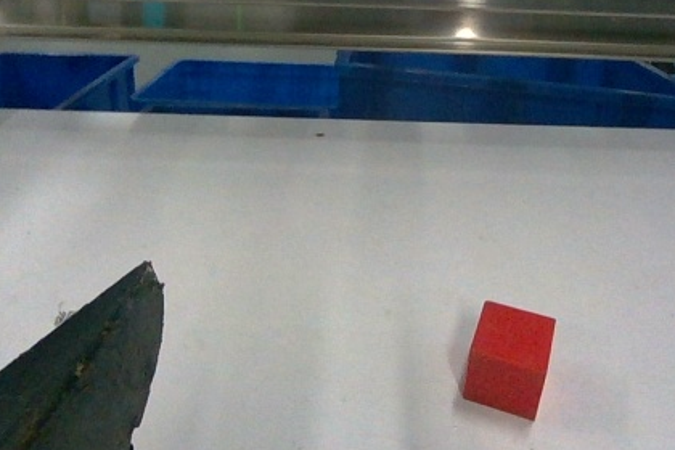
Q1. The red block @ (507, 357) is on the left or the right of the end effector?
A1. right

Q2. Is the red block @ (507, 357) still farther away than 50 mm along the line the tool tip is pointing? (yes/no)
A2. Yes

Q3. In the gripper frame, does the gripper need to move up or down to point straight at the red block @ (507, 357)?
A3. Down

